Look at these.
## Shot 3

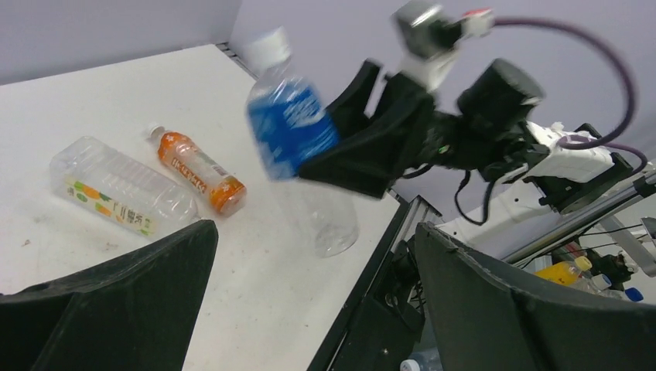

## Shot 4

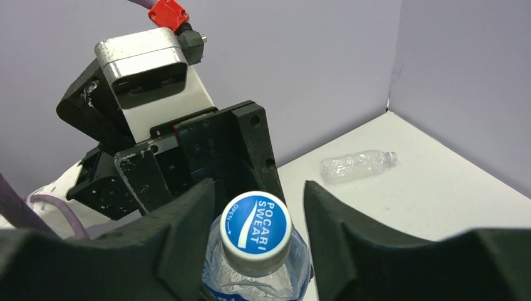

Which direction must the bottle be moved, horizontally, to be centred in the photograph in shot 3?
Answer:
Right
